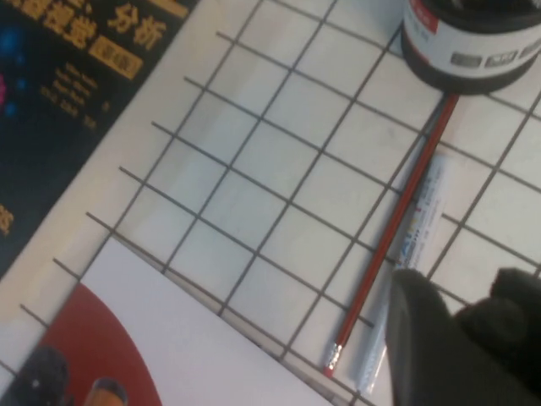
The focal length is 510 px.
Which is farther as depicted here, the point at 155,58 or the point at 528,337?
the point at 155,58

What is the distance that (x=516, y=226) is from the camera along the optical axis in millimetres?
300

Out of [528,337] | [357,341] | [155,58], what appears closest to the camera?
[528,337]

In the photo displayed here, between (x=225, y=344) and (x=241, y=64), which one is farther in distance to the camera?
(x=241, y=64)

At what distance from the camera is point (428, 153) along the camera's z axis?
31.4 centimetres

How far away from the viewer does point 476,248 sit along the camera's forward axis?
11.92 inches

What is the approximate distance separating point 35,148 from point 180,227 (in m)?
0.109

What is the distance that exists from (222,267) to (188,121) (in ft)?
0.354

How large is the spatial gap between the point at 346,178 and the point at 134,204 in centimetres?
14.8

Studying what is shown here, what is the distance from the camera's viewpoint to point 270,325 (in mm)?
321

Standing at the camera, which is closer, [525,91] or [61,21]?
[525,91]

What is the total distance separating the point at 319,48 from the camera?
35.1 centimetres

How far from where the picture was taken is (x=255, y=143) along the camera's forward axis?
13.69 inches

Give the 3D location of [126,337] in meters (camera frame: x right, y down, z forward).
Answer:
(-0.090, 0.085, 0.336)

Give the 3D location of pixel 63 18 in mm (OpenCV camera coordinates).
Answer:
(-140, -134, 360)

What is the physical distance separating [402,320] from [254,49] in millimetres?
294

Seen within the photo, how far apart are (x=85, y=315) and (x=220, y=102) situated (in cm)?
17.3

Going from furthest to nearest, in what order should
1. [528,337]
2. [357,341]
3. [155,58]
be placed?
1. [155,58]
2. [357,341]
3. [528,337]

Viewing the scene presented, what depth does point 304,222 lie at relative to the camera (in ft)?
1.079

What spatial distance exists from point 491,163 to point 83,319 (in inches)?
11.04

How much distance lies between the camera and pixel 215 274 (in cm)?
33.6

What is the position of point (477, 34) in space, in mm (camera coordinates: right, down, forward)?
(105, -86, 253)

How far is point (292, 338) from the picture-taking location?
31.7cm
